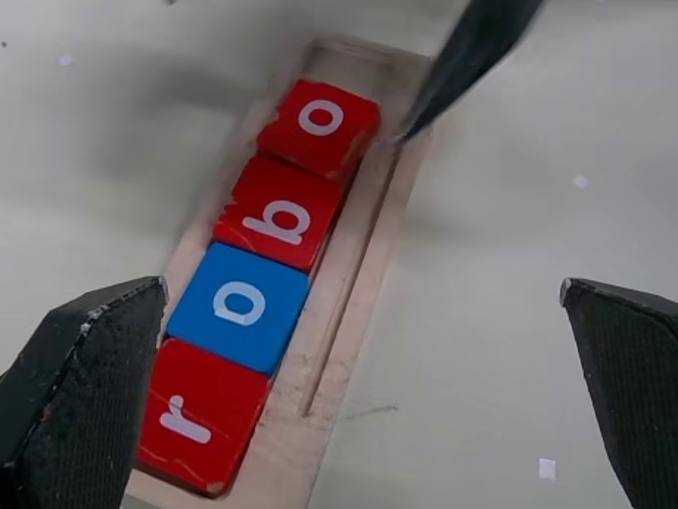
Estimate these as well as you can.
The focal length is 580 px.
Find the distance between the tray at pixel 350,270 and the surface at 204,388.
5.4 cm
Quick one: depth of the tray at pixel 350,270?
17.2 cm
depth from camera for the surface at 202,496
14.0 cm
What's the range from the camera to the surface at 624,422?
8.6 cm
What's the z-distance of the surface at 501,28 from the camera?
14.9 cm
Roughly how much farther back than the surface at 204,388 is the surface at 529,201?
4.2 cm
